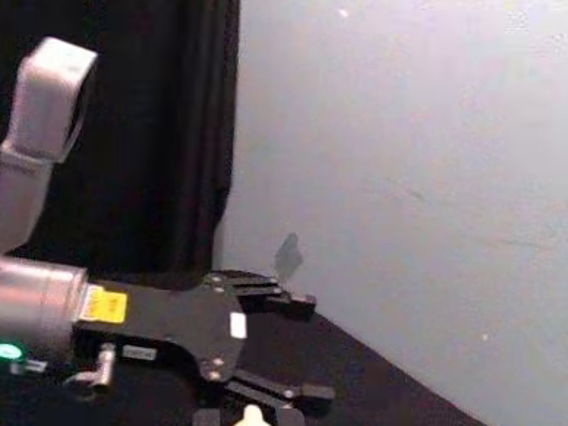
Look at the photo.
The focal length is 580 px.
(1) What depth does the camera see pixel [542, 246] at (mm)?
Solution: 498
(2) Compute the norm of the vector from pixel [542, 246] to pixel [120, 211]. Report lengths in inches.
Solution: 27.1
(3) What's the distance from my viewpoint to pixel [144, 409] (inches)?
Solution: 18.6
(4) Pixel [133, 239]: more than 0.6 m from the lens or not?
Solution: yes
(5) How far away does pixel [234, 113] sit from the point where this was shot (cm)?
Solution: 97.6
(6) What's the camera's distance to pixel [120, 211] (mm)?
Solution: 978
